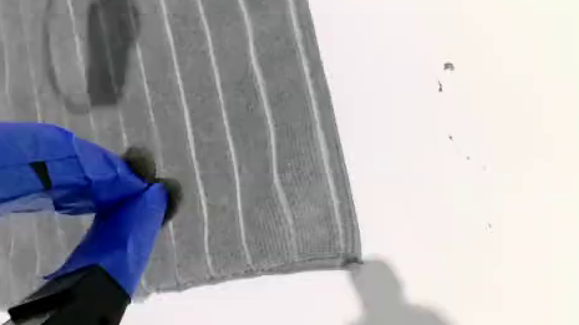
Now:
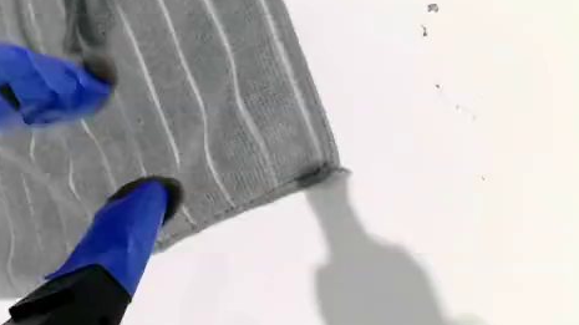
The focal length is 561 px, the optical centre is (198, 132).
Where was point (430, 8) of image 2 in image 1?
[446, 66]
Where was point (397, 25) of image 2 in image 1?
[414, 81]
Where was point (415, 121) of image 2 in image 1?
[426, 171]
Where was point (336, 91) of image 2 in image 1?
[354, 137]
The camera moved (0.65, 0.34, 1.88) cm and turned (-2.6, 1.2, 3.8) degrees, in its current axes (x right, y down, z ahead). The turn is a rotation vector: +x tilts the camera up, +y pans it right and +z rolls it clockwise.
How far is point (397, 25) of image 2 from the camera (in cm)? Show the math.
Same point in image 1: (414, 81)
Lens distortion: small
With the camera's turn undone = (414, 81) rotated by (2.6, -1.2, -3.8) degrees = (397, 42)
Parallax in y = 42 − 25 = 17 px
Pixels from centre = 42 − 132 = -90 px
Depth = (focal length × move down − pixels from centre × move ahead) ÷ parallax = (561 × 0.34 − (-90) × 1.88) ÷ 17 = (190.74 − (-169.2)) ÷ 17 = 359.94 ÷ 17 = 21.2 cm
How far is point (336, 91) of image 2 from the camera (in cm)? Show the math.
Same point in image 1: (354, 137)
Lens distortion: small
With the camera's turn undone = (354, 137) rotated by (2.6, -1.2, -3.8) degrees = (341, 102)
Parallax in y = 102 − 91 = 11 px
Pixels from centre = 102 − 132 = -30 px
Depth = (focal length × move down − pixels from centre × move ahead) ÷ parallax = (561 × 0.34 − (-30) × 1.88) ÷ 11 = (190.74 − (-56.4)) ÷ 11 = 247.14 ÷ 11 = 22.5 cm
